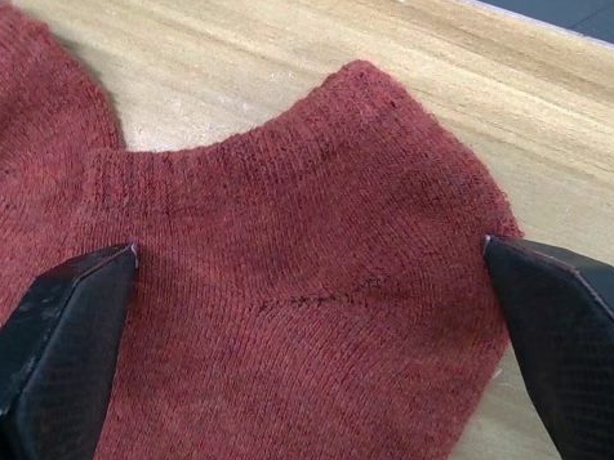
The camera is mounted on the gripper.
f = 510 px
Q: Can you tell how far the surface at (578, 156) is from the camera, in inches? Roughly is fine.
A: Roughly 4 inches from the viewpoint.
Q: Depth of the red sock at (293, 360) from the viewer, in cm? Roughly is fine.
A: Somewhere near 10 centimeters.
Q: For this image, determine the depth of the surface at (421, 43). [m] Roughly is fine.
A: It's roughly 0.11 meters from the lens.
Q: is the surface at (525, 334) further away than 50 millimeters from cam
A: Yes.
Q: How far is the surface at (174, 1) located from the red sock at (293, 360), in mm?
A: ~83 millimeters
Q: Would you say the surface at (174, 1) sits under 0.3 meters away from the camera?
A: Yes.
